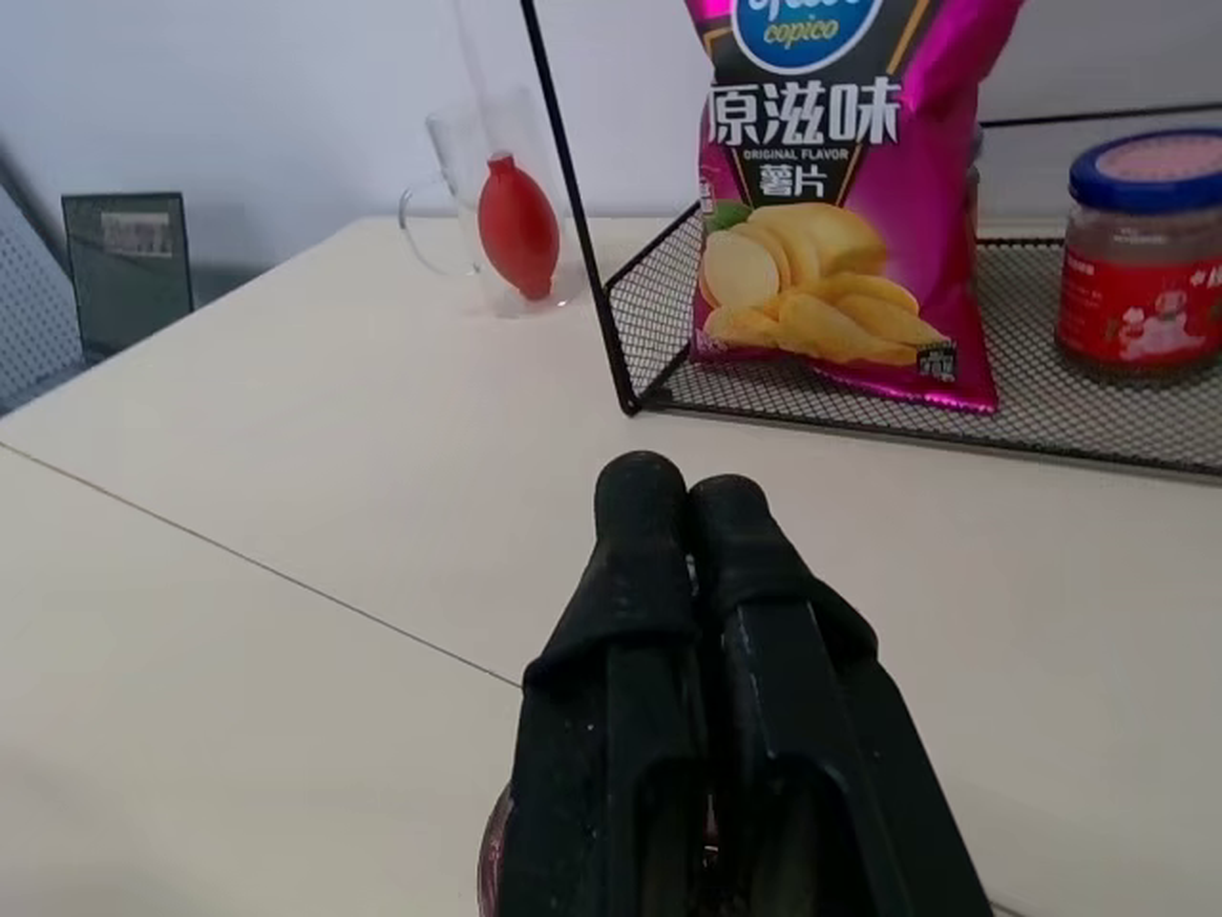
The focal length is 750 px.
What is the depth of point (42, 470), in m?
0.468
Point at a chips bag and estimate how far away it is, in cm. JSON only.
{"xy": [841, 191], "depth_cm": 26.8}
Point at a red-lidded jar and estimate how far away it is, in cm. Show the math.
Location: (1146, 251)
Edge pixels: (1138, 134), (1138, 367)
Apparent size = 367 - 134 = 233 px
True size ≈ 8.8 cm
Depth = focal length · true size / apparent size = 750 · 8.8 / 233 = 28.3 cm
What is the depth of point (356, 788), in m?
0.229
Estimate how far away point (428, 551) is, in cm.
31.4
